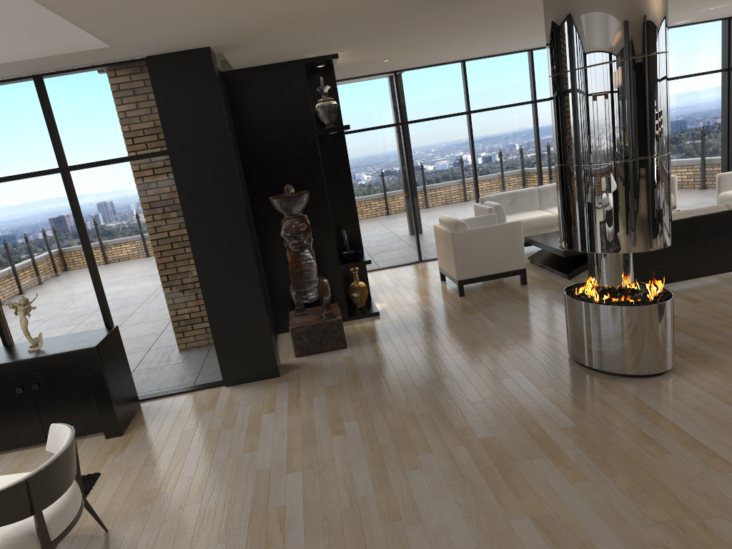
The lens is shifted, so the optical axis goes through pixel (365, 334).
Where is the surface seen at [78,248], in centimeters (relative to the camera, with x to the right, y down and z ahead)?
(-238, -72, 523)

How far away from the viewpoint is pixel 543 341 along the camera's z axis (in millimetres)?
5410

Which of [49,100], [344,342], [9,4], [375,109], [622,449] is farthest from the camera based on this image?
[375,109]

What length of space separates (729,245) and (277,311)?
14.8 feet

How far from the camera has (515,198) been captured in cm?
917

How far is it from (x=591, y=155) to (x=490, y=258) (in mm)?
3098

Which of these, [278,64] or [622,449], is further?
[278,64]

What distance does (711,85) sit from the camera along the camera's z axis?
30.8ft

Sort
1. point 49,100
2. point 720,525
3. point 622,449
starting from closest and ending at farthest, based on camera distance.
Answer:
point 720,525, point 622,449, point 49,100

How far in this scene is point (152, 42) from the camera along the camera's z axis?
4.36m

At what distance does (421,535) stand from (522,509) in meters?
0.53

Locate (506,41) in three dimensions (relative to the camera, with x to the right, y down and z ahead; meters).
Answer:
(1.68, -3.52, 7.57)

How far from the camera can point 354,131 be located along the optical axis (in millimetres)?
8968

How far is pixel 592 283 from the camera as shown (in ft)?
15.1

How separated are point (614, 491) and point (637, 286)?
78.1 inches

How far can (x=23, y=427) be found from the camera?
487cm

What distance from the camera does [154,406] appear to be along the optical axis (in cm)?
542

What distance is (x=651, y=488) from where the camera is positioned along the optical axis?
3.14 metres

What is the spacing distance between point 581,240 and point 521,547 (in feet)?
7.69

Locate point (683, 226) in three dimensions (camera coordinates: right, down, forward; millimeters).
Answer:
(2874, -977, 5708)

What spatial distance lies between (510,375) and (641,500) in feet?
6.00

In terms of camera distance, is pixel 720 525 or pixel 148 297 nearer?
pixel 720 525
